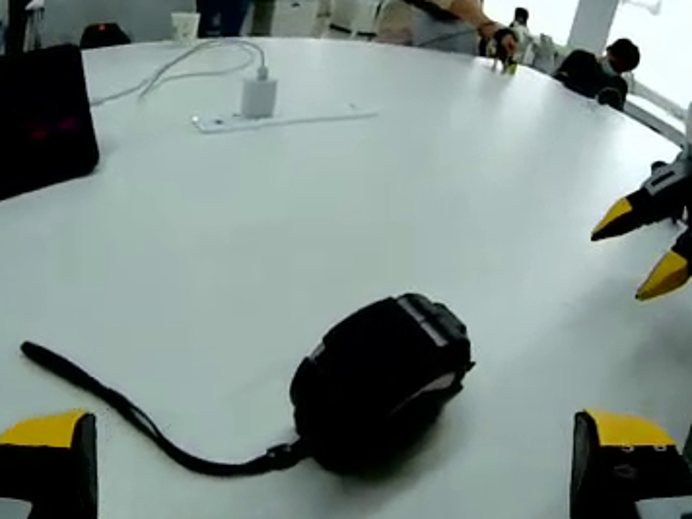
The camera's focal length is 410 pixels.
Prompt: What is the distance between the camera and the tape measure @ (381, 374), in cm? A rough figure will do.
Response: Approximately 16 cm.

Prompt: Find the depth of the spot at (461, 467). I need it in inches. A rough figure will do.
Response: The depth is 8 in.

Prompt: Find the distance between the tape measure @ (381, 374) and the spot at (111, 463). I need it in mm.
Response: Somewhere around 147 mm.

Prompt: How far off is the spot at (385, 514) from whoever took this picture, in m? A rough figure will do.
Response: Depth: 0.18 m.

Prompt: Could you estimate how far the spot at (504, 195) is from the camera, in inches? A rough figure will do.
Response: Its depth is about 20 in.

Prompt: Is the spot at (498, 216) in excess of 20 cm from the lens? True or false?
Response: true

